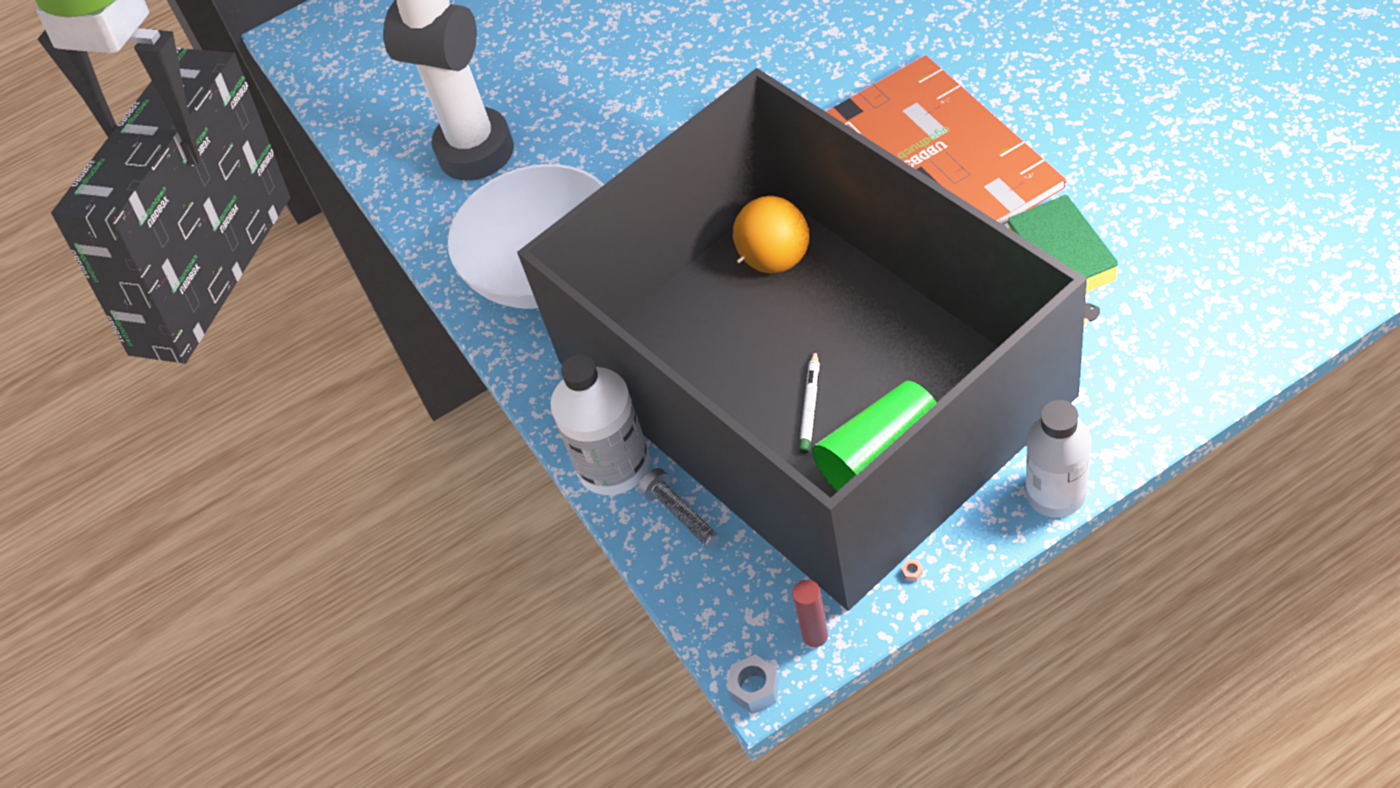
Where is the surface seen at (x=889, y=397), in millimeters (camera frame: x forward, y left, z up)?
(1395, -168, -3)

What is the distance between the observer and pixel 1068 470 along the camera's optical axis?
1.31 m

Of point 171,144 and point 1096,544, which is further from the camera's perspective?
point 1096,544

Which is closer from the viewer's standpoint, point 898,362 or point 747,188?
point 898,362

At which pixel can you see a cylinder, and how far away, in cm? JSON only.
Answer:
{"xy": [810, 613], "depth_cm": 128.4}

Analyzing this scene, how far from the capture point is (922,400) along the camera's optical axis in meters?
1.39

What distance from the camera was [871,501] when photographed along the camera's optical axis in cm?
125.6

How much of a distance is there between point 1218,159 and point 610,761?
117.2 centimetres

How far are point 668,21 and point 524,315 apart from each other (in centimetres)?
43.8

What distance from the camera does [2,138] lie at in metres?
3.19

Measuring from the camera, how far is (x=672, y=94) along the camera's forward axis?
1.75 m

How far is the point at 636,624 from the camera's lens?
232.3cm

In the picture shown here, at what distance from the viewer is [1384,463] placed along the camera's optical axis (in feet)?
7.49

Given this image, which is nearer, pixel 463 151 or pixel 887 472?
pixel 887 472

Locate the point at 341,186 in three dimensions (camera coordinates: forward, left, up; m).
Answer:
(2.168, 0.493, 0.285)

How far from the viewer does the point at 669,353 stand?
153.7 centimetres

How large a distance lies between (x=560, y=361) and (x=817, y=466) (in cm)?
29.4

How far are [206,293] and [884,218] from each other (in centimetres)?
61.7
